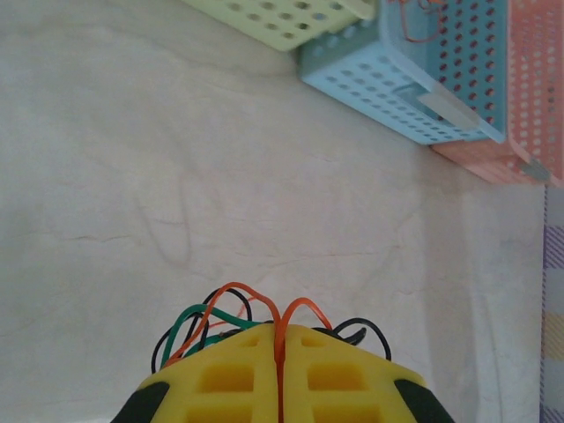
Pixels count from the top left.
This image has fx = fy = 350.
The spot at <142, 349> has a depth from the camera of 194 mm.
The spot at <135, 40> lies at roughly 199 mm from the camera.
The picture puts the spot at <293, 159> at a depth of 270 mm.
